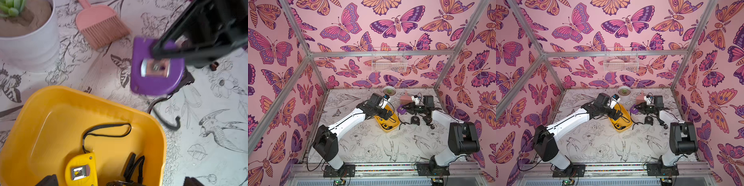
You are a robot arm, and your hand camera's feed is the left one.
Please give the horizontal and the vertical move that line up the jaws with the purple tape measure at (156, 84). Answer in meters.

right: 0.042; up: 0.037

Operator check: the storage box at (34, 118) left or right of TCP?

left

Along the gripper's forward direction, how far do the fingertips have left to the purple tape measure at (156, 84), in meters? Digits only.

0.099

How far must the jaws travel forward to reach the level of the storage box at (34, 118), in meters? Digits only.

0.144

